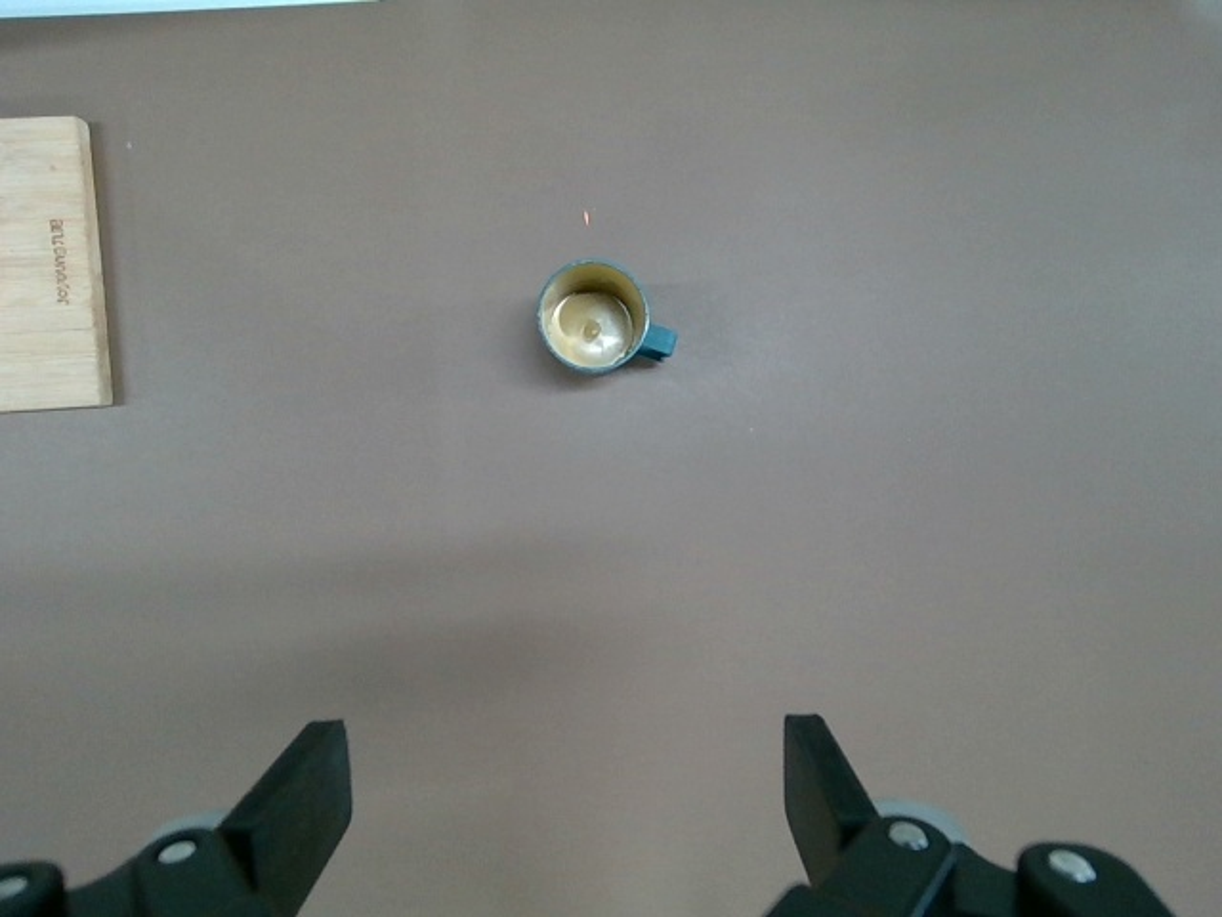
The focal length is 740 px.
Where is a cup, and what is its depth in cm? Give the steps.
Location: (596, 325)
Edges: (556, 356), (643, 290)
Span in the image = √((643 - 556)² + (356 - 290)²) = 109 px
Real span ≈ 8.9 cm
Depth = focal length × real span / span in the image = 740 × 8.9 / 109 = 60.4 cm
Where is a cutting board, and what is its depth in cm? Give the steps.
Location: (52, 304)
Edges: (56, 117), (56, 407)
Span in the image = 407 - 117 = 290 px
Real span ≈ 23.7 cm
Depth = focal length × real span / span in the image = 740 × 23.7 / 290 = 60.5 cm
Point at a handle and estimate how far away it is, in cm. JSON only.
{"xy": [659, 342], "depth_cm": 60.7}
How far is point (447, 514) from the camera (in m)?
0.64
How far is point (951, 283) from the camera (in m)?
0.64
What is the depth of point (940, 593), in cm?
65.0
